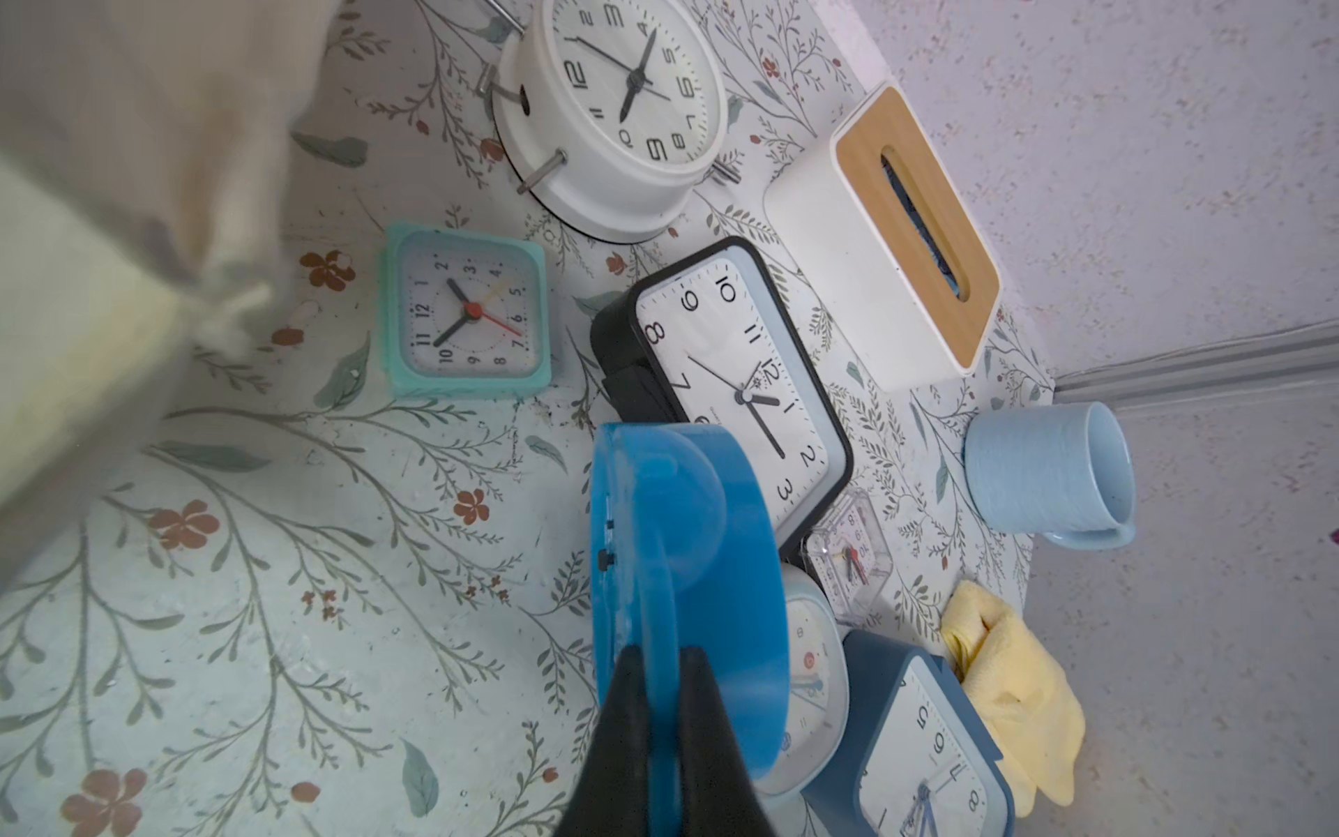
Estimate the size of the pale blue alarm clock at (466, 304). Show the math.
True size ≈ 6.1 cm
Edge pixels: (466, 232), (466, 397)
Size in pixels = 397 − 232 = 165 px
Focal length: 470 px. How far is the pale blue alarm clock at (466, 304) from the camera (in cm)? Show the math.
Depth = focal length × true size / size in pixels = 470 × 6.1 / 165 = 17.4 cm
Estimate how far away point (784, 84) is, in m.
0.37
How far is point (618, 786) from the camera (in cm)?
6.2
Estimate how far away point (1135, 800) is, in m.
0.36
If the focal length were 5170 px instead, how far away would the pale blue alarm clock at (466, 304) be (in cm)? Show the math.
Depth = focal length × true size / size in pixels = 5170 × 6.1 / 165 = 191.1 cm
